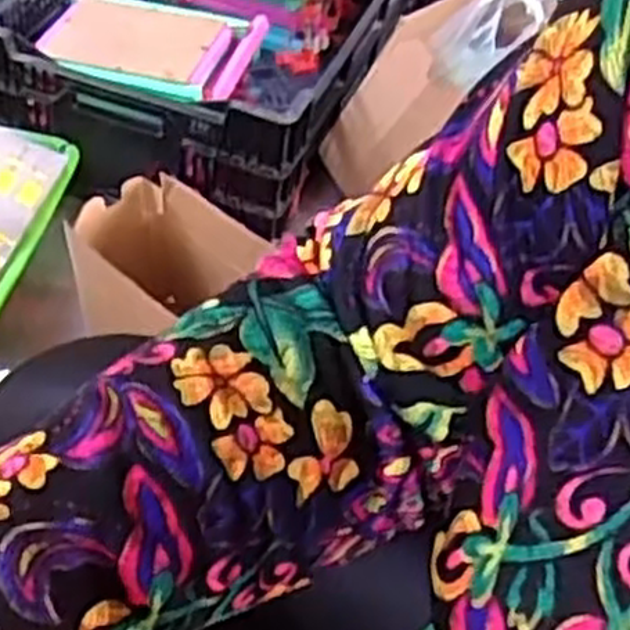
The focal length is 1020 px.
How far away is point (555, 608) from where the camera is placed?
26.3 centimetres

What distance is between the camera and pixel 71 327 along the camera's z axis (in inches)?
42.78

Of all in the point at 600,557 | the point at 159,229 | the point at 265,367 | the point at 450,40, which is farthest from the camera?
the point at 450,40

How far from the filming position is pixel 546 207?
0.906 ft

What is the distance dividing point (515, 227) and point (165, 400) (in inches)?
4.60

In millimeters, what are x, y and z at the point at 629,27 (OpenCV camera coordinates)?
(74, -69, 251)

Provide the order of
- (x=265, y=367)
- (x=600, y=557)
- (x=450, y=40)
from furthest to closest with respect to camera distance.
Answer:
(x=450, y=40) > (x=265, y=367) > (x=600, y=557)

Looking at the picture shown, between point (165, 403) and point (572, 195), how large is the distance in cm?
13.4

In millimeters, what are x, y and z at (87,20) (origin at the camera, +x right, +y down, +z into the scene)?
(-260, -337, 1139)

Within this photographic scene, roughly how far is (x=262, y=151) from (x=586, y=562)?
2.854ft

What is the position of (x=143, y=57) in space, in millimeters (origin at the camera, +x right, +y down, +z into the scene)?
(-192, -288, 1120)

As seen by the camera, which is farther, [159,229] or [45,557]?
[159,229]

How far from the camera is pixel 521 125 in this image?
28.3 cm

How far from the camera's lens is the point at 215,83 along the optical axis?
110.9 cm

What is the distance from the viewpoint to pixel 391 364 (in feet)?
1.11

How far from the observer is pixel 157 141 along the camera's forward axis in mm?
1105

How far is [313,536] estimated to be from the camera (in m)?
0.34

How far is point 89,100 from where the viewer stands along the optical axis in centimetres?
111.6

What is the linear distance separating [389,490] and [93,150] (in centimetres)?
86.4

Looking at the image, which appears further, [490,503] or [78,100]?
[78,100]

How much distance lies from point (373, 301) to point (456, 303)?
3.1 cm

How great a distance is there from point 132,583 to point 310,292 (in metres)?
0.12
